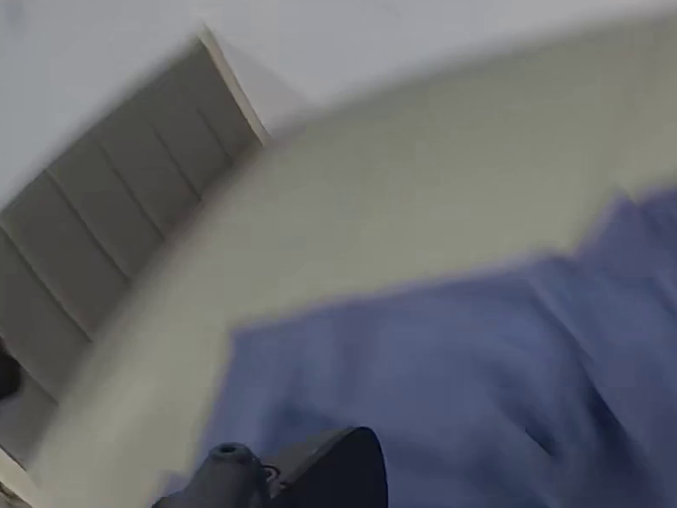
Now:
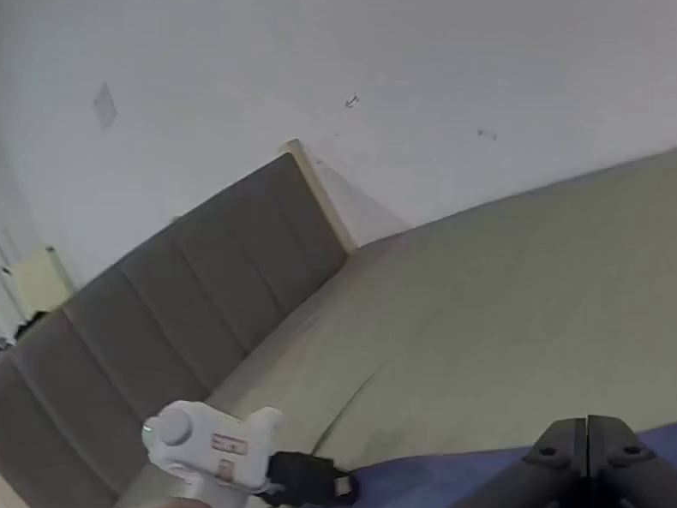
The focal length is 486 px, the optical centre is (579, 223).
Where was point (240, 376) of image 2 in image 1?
[159, 261]
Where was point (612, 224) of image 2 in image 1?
[504, 93]
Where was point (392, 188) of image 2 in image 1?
[299, 67]
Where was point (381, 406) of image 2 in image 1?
[292, 263]
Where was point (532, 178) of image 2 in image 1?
[434, 53]
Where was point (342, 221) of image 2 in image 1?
[249, 101]
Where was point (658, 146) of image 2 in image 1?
[555, 25]
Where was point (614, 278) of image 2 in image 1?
[500, 139]
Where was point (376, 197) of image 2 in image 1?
[281, 73]
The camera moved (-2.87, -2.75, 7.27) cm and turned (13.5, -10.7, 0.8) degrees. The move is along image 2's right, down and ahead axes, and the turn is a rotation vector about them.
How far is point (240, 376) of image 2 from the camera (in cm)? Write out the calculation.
Same point in image 1: (159, 261)
Lens distortion: too large to triangulate
Depth by eye ~ 84.2 cm
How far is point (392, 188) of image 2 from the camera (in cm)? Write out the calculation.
Same point in image 1: (299, 67)
Lens distortion: too large to triangulate
Depth by eye ~ 128.6 cm
